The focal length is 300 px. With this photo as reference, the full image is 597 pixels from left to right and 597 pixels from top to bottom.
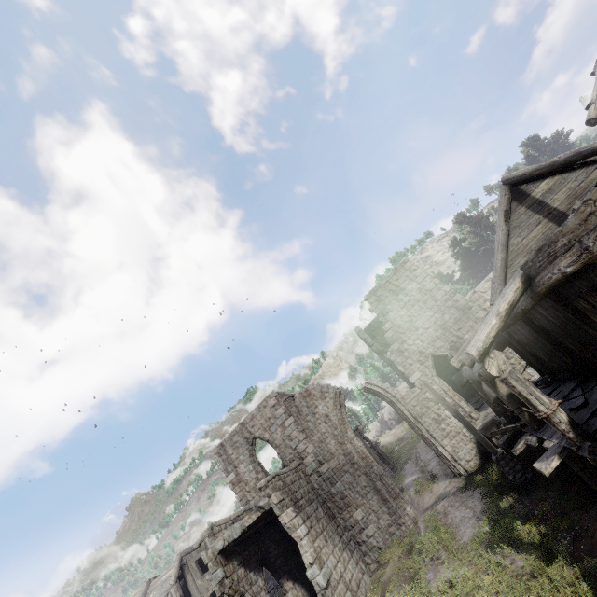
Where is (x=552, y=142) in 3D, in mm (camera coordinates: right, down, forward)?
(47448, -29165, 55719)

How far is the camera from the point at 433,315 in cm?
1897

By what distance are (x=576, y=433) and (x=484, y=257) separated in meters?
50.1

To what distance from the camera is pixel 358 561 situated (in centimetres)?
1498

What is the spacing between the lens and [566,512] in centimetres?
864

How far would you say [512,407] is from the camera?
8.53 m

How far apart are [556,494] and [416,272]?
43.9ft

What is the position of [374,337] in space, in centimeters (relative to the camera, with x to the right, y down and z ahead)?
(645, 328, 2531)

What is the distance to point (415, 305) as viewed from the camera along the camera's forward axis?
64.2ft

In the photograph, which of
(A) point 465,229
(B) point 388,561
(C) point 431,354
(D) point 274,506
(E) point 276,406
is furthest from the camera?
(A) point 465,229

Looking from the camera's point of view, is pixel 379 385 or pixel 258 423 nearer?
pixel 379 385

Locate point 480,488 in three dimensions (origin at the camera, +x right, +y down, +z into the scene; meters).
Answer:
(8.19, 8.52, 13.40)

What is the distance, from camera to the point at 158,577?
20.3 metres

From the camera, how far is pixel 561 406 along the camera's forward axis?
8.29 m

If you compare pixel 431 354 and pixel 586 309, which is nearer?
pixel 586 309

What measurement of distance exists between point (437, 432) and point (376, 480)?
436cm

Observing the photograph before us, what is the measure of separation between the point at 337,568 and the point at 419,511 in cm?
572

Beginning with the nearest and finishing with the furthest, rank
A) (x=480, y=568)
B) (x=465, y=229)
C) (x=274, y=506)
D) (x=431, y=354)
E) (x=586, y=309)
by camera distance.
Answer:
(x=586, y=309), (x=480, y=568), (x=274, y=506), (x=431, y=354), (x=465, y=229)

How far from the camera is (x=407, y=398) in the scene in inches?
704

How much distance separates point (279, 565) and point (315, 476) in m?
4.44

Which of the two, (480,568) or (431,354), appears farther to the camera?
(431,354)

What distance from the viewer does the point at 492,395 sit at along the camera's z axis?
10.6 meters

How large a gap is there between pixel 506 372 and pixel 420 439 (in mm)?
26768
